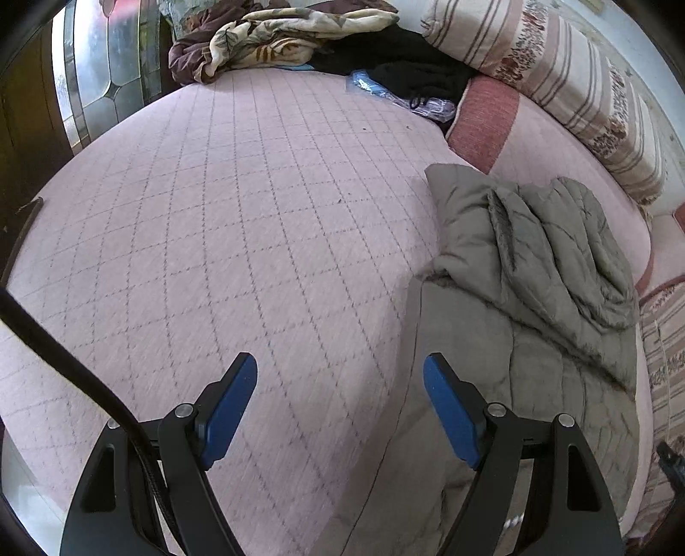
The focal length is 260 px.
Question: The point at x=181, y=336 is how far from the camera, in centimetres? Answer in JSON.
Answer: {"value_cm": 16.5}

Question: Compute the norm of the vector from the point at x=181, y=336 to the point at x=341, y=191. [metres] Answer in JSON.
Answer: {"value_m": 0.217}

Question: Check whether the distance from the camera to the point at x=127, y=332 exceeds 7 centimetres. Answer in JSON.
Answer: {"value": true}

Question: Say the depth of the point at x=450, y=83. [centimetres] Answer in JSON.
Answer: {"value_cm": 44.1}

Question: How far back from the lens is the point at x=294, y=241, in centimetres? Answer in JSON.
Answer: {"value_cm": 23.0}

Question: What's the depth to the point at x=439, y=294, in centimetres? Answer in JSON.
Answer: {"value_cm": 19.4}

